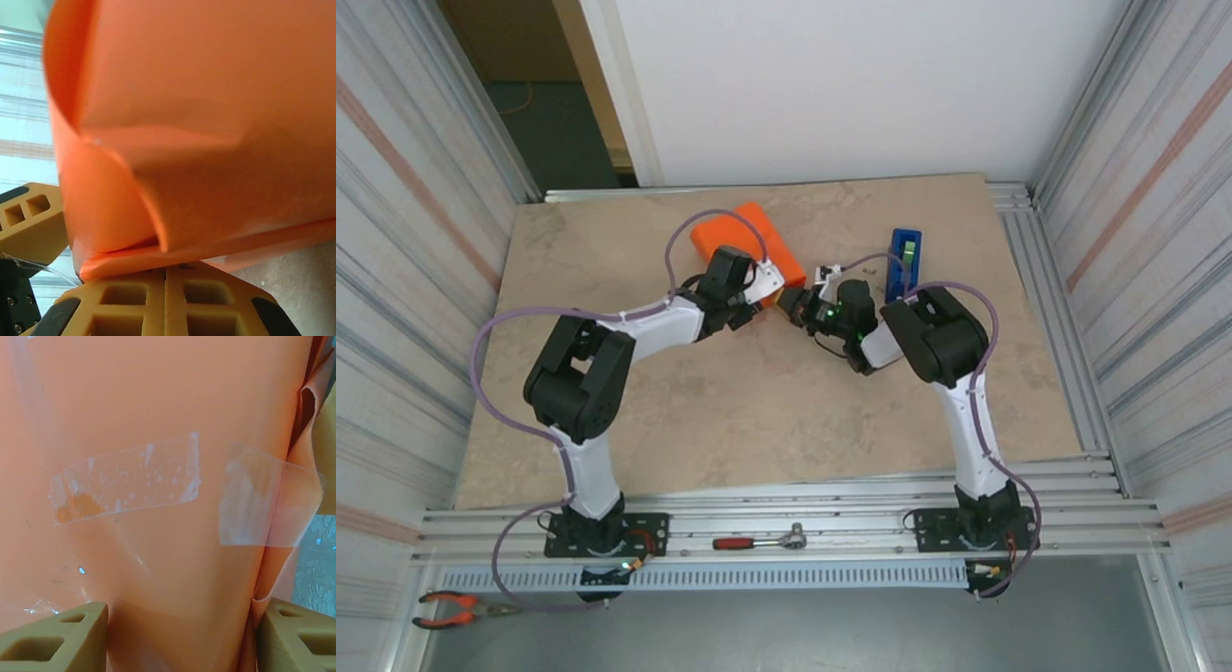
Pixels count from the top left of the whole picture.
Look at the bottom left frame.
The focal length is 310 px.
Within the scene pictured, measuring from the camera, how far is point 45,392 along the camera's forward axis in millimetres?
114

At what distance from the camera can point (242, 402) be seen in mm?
73

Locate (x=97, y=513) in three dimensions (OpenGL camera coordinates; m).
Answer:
(-0.021, -0.003, -0.092)

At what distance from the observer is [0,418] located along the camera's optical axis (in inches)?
5.23

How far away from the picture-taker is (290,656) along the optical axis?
0.204 ft

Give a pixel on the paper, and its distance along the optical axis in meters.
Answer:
[148, 413], 0.087 meters

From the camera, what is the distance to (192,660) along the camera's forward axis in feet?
0.242

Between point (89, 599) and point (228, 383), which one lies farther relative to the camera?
point (89, 599)

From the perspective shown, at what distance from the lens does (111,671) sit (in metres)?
0.087

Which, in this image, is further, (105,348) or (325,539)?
(325,539)

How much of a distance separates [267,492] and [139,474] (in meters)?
0.034

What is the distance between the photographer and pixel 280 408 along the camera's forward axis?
0.070 m

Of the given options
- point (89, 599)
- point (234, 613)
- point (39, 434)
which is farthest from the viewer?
point (39, 434)

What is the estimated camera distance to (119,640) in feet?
0.278

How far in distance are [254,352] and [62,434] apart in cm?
6.7

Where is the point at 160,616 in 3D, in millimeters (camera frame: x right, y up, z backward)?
(-2, -28, -78)
